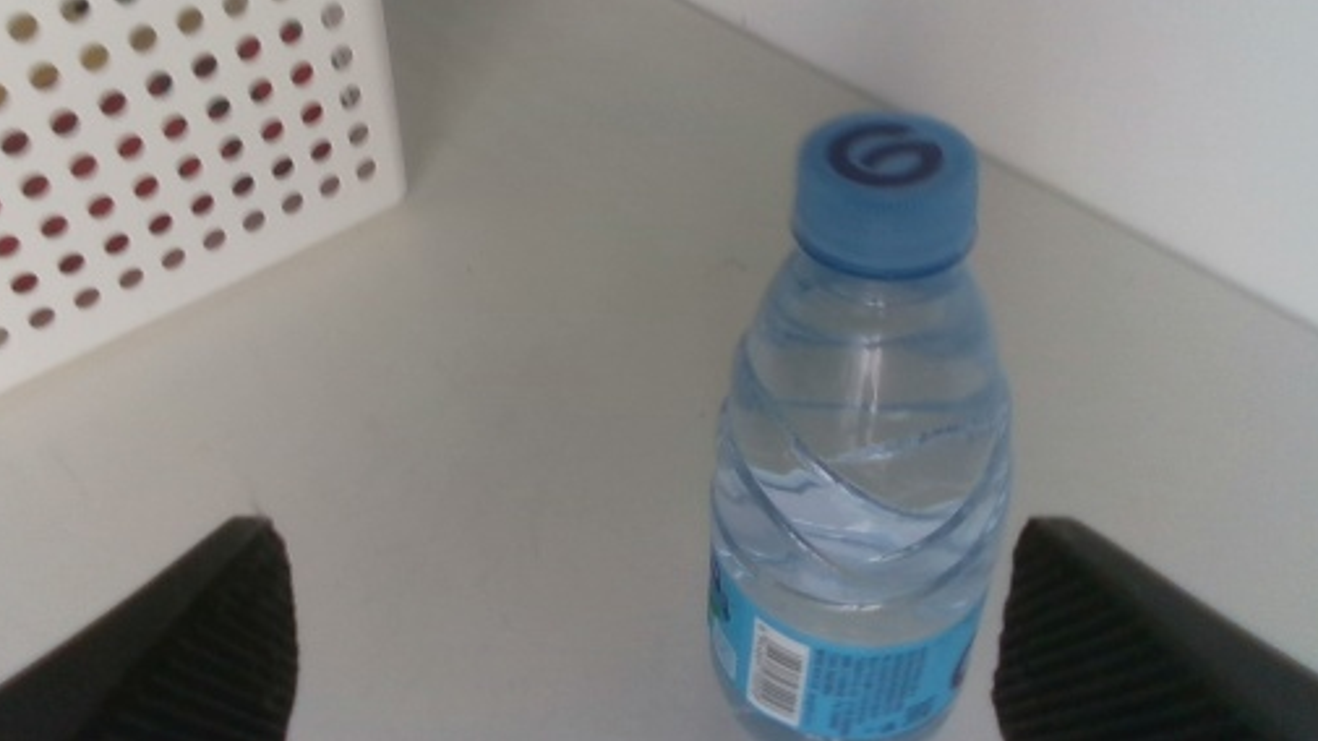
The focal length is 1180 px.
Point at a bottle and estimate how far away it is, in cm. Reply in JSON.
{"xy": [865, 455], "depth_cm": 24.4}
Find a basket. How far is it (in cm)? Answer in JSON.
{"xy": [76, 121], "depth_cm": 38.0}
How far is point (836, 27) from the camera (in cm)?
55.3
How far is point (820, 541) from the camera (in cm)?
25.8
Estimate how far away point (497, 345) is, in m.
0.436
